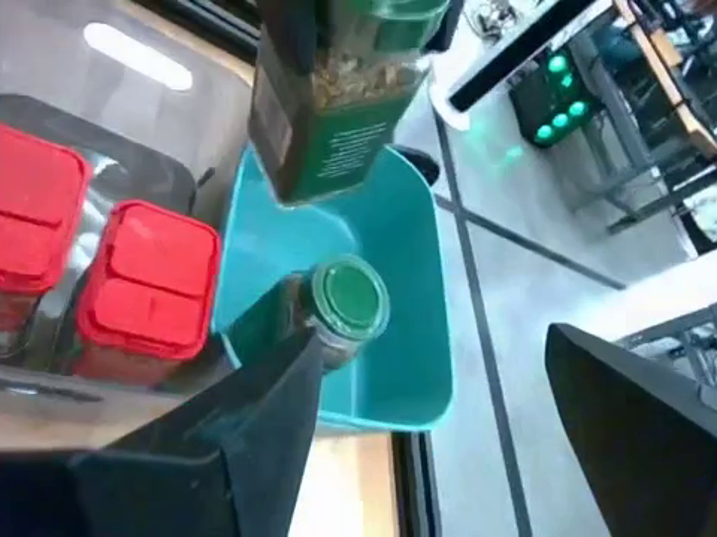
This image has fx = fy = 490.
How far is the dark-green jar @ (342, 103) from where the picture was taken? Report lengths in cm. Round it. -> approx. 14cm
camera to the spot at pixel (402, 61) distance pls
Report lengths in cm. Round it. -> approx. 13cm
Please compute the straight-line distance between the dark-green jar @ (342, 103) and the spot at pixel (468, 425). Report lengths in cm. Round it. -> approx. 178cm
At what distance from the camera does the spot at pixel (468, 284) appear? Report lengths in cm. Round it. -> approx. 220cm
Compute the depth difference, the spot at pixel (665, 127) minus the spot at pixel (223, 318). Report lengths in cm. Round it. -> approx. 283cm
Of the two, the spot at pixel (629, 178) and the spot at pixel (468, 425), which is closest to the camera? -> the spot at pixel (468, 425)
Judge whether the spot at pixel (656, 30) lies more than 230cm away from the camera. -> yep
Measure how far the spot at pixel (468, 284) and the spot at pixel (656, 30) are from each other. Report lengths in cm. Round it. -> approx. 250cm
